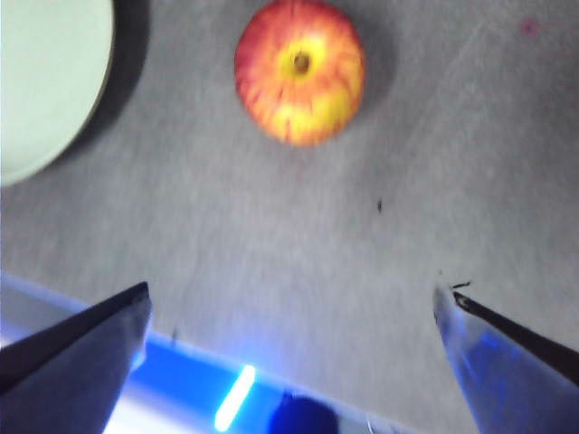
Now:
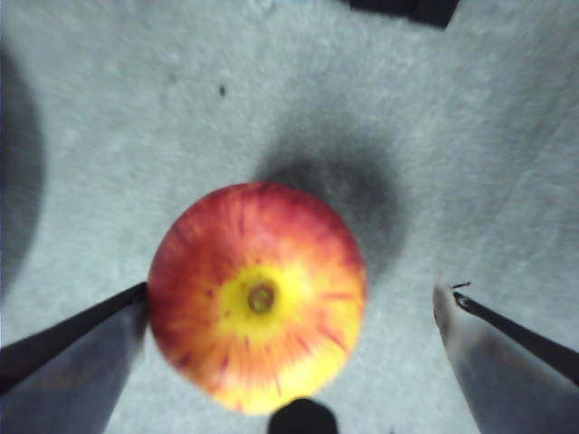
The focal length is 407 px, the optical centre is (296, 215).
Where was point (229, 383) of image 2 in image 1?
[282, 106]
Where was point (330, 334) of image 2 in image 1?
[341, 78]
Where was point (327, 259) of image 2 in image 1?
[341, 32]
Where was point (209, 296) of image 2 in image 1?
[271, 55]
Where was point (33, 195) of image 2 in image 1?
[137, 40]
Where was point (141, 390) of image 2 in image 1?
[212, 174]
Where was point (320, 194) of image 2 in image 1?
hidden
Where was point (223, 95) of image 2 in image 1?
out of view
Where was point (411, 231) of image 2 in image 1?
[400, 60]
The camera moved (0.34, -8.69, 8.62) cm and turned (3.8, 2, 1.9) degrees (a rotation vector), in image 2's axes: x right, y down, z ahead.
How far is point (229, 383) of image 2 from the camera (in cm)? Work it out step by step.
Same point in image 1: (282, 106)
Lens distortion: small
Without the rotation = (282, 106) rotated by (-3.8, -2, -1.9) degrees = (265, 135)
Shift in y = 135 - 383 = -248 px
Pixels from centre = 135 - 215 = -80 px
Depth = (focal length * move down - pixels from centre * move ahead) / shift = (407 * (-8.69) - (-80) * 8.62) / (-248) = (-3536.83 - (-689.6)) / (-248) = -2847.23 / (-248) = 11.5 cm
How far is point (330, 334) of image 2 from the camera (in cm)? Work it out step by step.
Same point in image 1: (341, 78)
Lens distortion: small
Without the rotation = (341, 78) rotated by (-3.8, -2, -1.9) degrees = (322, 107)
Shift in y = 107 - 334 = -227 px
Pixels from centre = 107 - 215 = -108 px
Depth = (focal length * move down - pixels from centre * move ahead) / shift = (407 * (-8.69) - (-108) * 8.62) / (-227) = (-3536.83 - (-930.96)) / (-227) = -2605.87 / (-227) = 11.5 cm
